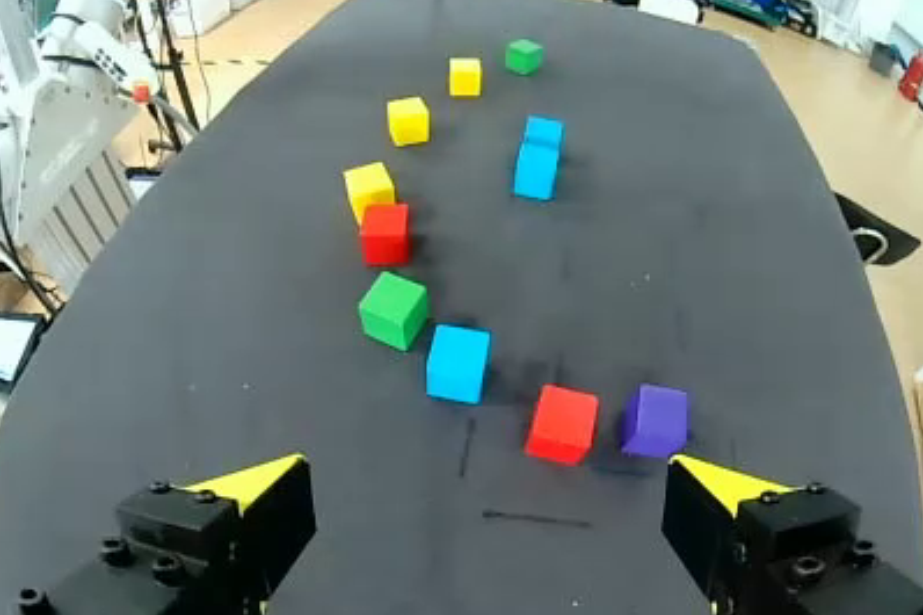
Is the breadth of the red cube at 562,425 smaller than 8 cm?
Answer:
Yes
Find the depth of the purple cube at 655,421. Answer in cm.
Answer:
The camera is separated from the purple cube at 655,421 by 24.3 cm.
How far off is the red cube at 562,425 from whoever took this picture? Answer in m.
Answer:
The red cube at 562,425 sits 0.237 m from the camera.
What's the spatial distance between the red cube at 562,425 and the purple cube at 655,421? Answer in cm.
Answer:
The 3D distance between the red cube at 562,425 and the purple cube at 655,421 comes to 5.0 cm.
